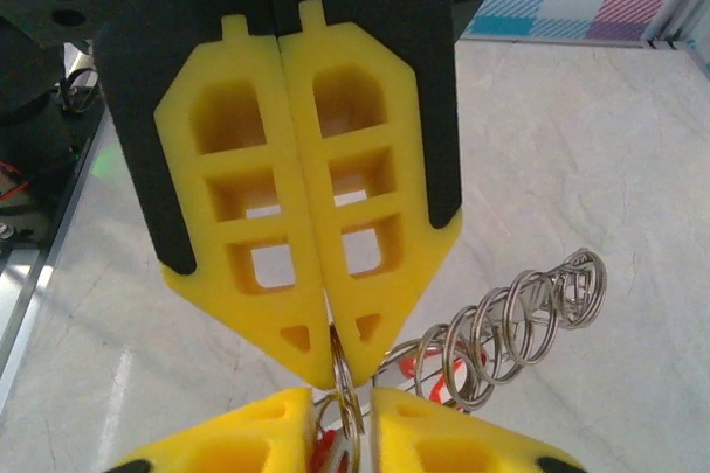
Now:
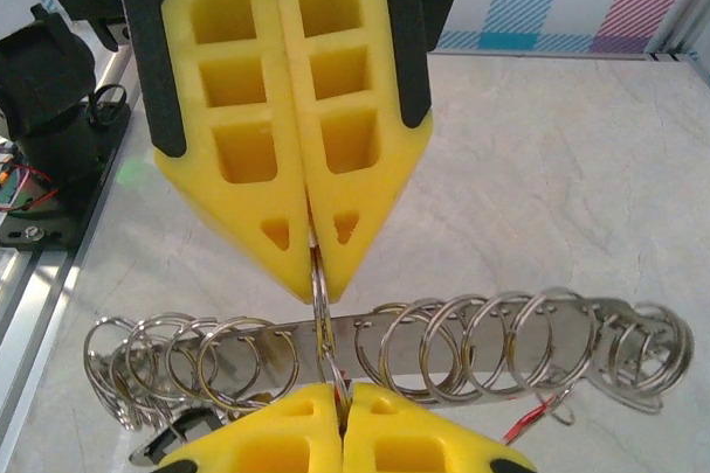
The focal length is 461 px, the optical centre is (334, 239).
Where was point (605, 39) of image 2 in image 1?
[602, 24]
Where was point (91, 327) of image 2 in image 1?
[65, 332]
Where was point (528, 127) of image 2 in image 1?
[522, 118]
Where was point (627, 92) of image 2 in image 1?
[624, 82]
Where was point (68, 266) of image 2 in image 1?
[40, 266]
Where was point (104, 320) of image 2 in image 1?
[79, 324]
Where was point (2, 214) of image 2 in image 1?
out of view
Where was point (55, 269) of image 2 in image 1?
[26, 268]
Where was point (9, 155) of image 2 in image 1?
out of view
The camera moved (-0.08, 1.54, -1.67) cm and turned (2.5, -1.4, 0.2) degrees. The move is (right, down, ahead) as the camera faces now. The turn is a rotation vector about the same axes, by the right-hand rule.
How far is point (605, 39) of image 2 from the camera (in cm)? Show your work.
Match in image 1: (602, 24)
Lens distortion: small
Without the rotation = (602, 24) rotated by (-2.5, 1.4, -0.2) degrees = (611, 44)
Parallax in x = 611 - 605 = 6 px, too small to triangulate
Depth ≈ 69.3 cm
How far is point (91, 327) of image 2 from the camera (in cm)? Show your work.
Match in image 1: (65, 332)
Lens distortion: small
Without the rotation = (65, 332) rotated by (-2.5, 1.4, -0.2) degrees = (78, 353)
Parallax in y = 353 - 327 = 26 px
Pixels from centre = 353 - 239 = 114 px
Depth = (focal length * move down - pixels from centre * move ahead) / parallax = (461 * 1.54 - 114 * (-1.67)) / 26 = (709.94 - (-190.38)) / 26 = 900.32 / 26 = 34.6 cm
